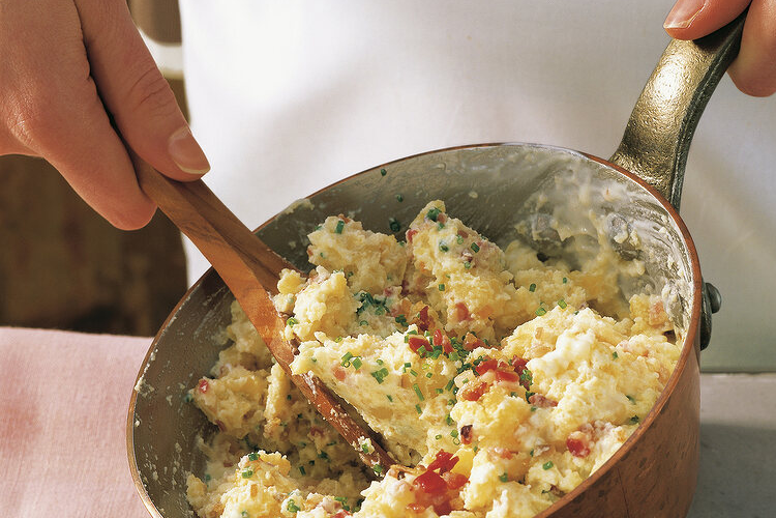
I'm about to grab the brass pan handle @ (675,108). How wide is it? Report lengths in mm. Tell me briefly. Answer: roughly 22 millimetres
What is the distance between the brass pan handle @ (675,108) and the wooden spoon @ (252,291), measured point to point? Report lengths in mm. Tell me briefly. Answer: Roughly 161 millimetres.
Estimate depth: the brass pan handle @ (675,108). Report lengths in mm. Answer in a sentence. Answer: Its depth is about 608 millimetres.
